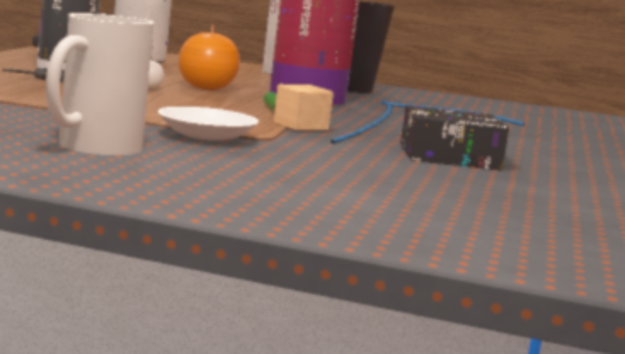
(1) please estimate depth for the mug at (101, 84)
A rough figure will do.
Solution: roughly 784 mm
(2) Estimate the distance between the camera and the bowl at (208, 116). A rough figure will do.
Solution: roughly 947 mm
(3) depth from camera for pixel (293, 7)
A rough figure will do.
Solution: roughly 1175 mm
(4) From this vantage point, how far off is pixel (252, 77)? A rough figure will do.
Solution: roughly 1369 mm
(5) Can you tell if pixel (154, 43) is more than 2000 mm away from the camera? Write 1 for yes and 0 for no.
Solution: 0
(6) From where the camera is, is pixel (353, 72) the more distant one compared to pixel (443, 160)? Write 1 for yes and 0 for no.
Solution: 1
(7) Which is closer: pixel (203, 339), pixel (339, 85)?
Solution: pixel (339, 85)
